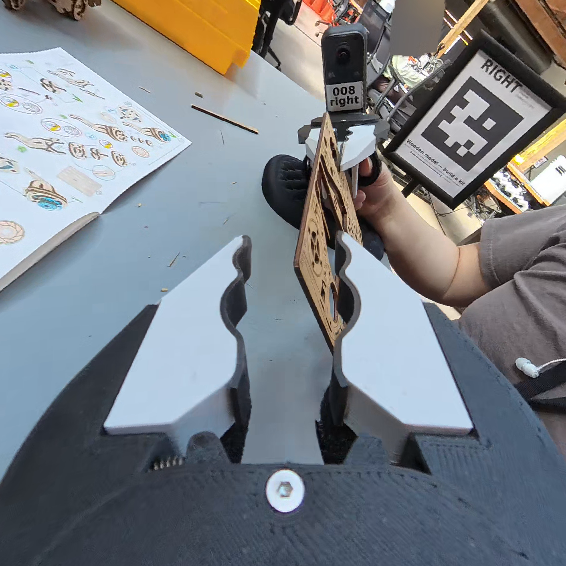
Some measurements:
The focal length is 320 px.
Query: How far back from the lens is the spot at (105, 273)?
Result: about 20.8 centimeters
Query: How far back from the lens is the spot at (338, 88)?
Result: about 33.7 centimeters
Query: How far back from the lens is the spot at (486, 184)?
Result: about 211.6 centimeters
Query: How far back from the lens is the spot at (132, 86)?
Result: about 33.5 centimeters
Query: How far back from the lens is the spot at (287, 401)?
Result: about 23.1 centimeters
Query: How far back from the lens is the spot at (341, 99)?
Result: about 34.6 centimeters
